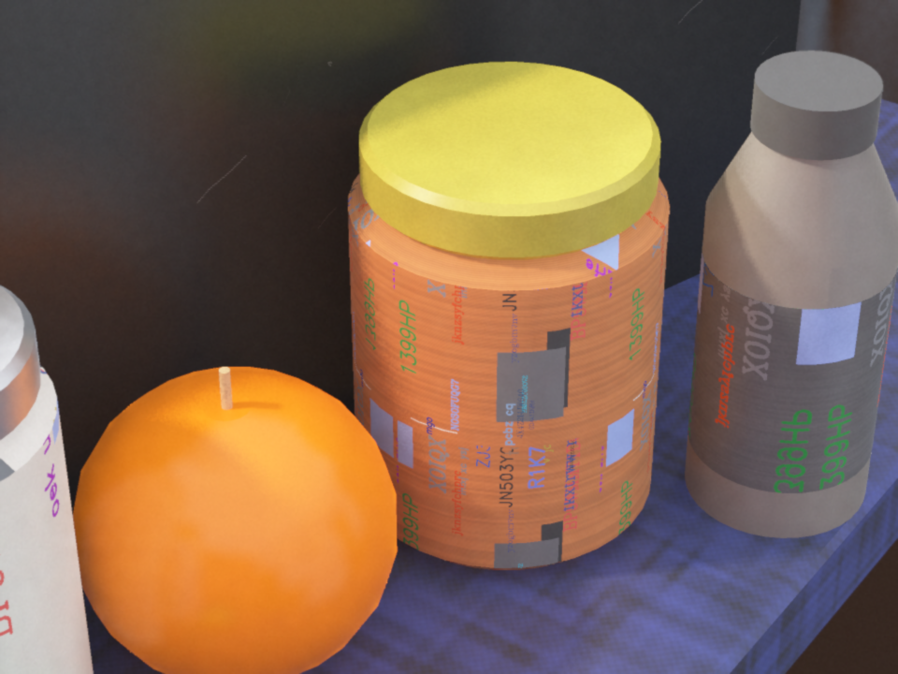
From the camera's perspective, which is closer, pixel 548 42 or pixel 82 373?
pixel 82 373

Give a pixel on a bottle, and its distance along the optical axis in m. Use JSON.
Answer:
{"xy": [794, 304], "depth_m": 0.518}

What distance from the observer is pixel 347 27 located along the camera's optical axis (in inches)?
20.78

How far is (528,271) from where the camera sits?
0.49 meters

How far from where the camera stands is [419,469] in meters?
0.53

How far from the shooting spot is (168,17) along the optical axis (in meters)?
0.49

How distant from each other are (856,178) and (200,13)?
6.24 inches

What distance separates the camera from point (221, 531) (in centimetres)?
47.2

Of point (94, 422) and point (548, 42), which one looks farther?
point (548, 42)

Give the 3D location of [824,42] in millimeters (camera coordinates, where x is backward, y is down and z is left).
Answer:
(-2122, -289, -369)

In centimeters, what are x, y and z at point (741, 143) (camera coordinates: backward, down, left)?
(-64.4, -5.8, -8.7)

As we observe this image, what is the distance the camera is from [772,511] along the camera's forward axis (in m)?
0.56

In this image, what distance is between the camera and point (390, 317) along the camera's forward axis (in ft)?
1.68

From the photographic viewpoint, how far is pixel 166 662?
0.49 meters

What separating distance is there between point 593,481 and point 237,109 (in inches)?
4.96

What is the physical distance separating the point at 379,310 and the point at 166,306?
0.06 m

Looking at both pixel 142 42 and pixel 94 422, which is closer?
pixel 142 42

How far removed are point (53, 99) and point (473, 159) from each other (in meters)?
0.10
